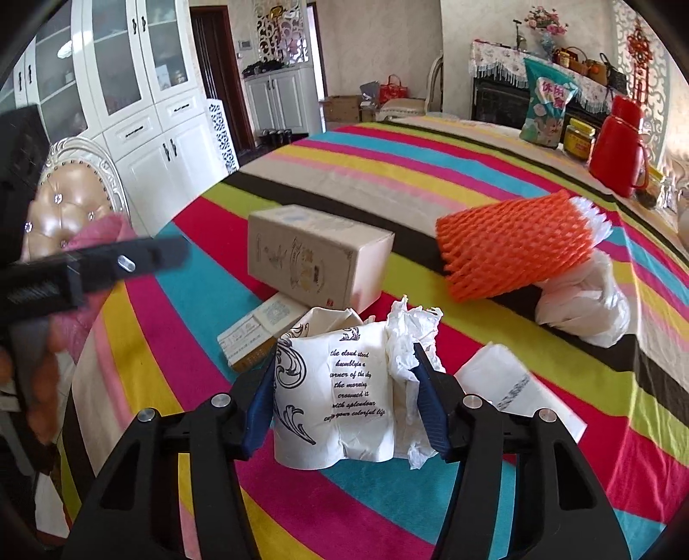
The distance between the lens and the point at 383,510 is 0.10 meters.
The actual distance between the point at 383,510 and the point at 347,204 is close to 0.29 meters.
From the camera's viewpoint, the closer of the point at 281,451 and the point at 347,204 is the point at 281,451.
